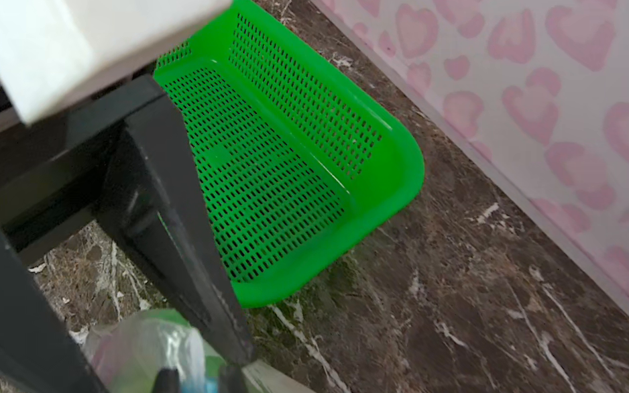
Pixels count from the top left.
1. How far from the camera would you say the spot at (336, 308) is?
47.6 centimetres
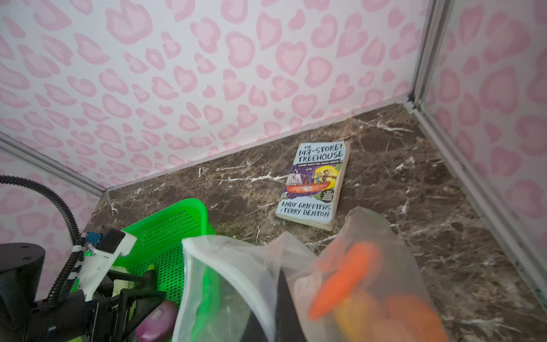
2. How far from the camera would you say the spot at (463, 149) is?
42.8 centimetres
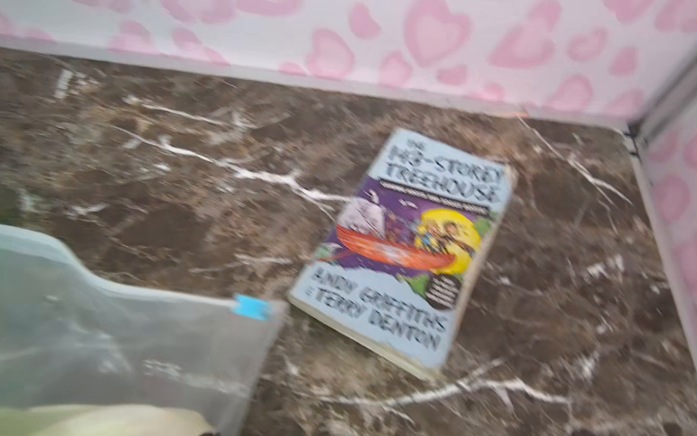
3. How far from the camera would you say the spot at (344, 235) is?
30.6 centimetres
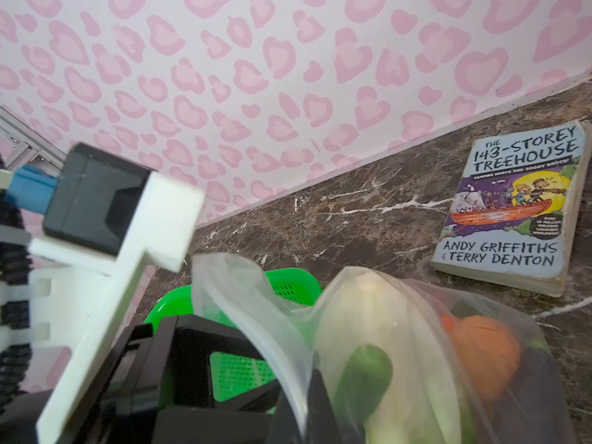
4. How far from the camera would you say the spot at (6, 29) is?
57.2 centimetres
